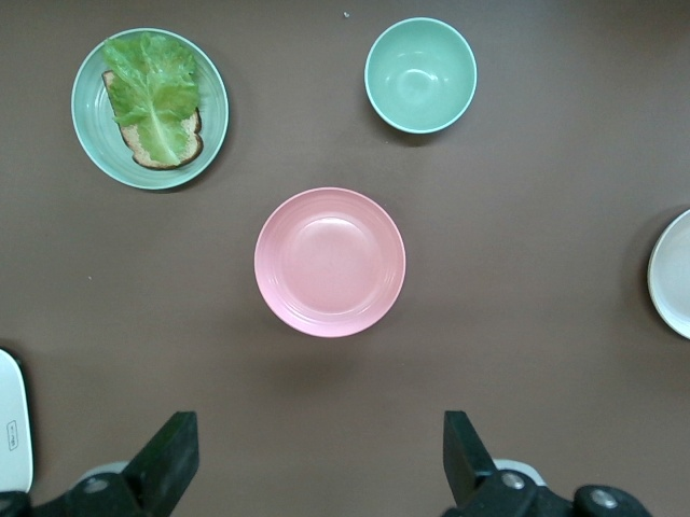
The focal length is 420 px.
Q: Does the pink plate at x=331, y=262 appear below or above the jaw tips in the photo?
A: above
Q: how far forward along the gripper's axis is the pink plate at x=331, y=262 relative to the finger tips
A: about 41.3 cm
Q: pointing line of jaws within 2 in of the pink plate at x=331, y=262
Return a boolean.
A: true
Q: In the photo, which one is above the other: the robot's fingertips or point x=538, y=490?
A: the robot's fingertips
